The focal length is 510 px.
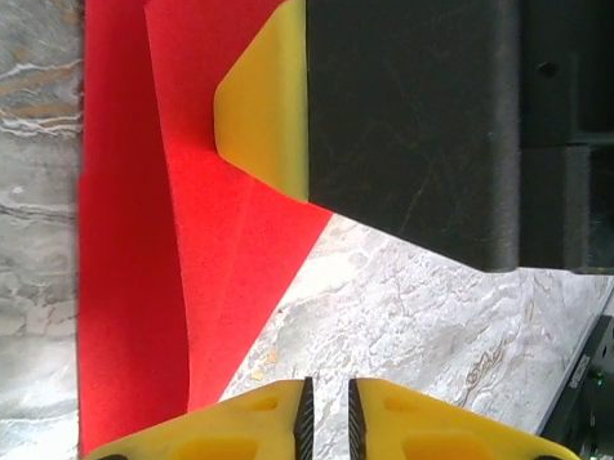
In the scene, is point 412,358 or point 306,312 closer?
point 306,312

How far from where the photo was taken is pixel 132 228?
124mm

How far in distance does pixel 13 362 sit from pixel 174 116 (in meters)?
0.07

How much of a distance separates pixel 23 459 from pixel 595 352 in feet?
1.40

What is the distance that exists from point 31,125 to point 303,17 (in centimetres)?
6.4

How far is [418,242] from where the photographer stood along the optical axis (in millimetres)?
81

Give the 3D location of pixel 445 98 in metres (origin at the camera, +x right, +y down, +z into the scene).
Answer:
(0.021, -0.020, 0.077)

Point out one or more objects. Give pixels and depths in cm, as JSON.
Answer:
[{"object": "paper", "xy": [163, 228], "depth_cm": 12.9}]

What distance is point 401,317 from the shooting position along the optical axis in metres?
0.21

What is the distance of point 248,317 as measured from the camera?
0.15 metres

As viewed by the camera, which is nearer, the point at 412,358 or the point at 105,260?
the point at 105,260

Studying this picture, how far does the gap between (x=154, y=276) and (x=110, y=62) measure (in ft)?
0.17

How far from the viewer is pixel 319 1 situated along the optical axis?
8.3cm

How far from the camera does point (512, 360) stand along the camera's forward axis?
30.2 cm

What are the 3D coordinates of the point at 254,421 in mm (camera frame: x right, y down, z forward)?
(-7, 28, 74)

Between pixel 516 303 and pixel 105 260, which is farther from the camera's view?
pixel 516 303

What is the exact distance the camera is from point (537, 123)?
0.08 metres

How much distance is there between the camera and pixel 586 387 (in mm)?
381
